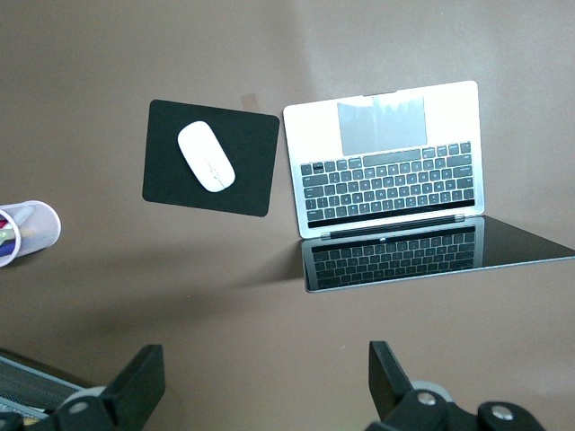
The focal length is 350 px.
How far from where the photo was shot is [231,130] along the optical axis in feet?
1.803

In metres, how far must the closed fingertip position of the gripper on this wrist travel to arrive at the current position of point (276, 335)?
0.455

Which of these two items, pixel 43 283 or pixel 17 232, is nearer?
pixel 17 232

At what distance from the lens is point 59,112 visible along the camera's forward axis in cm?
54.6

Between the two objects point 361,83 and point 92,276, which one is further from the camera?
point 92,276

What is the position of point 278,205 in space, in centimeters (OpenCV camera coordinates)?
(-2.0, -2.3, 56.6)

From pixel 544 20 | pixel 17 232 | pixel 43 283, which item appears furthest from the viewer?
pixel 43 283

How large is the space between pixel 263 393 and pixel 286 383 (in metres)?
0.044

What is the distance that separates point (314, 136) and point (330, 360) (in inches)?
15.03

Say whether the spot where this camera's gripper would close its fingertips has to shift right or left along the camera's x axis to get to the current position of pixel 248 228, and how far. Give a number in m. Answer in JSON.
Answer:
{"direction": "left", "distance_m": 0.058}

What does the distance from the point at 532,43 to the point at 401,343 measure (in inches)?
20.46

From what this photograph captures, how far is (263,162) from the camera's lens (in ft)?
1.828

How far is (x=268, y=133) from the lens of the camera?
1.806ft

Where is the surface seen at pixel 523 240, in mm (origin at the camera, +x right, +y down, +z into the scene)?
(293, 26, 434)

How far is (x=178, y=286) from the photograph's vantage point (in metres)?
0.586

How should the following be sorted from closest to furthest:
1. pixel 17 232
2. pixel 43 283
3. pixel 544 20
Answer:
pixel 17 232 < pixel 544 20 < pixel 43 283

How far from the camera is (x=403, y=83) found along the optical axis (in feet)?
1.763

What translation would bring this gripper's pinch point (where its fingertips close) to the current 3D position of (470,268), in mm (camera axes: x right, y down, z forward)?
(205, -9, 211)

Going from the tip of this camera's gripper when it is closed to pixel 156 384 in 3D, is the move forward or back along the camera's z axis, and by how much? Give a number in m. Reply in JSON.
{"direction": "back", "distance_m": 0.021}

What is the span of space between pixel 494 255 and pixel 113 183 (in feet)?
1.826

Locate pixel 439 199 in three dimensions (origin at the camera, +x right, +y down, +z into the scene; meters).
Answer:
(0.241, -0.032, 0.559)

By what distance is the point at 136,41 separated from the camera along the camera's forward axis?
531 mm

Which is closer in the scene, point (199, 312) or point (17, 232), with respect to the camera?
point (17, 232)

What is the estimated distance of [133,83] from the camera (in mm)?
539

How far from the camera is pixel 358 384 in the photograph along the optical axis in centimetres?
60.9

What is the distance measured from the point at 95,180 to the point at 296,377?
47.5 cm

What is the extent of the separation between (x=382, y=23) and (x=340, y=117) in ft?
0.498
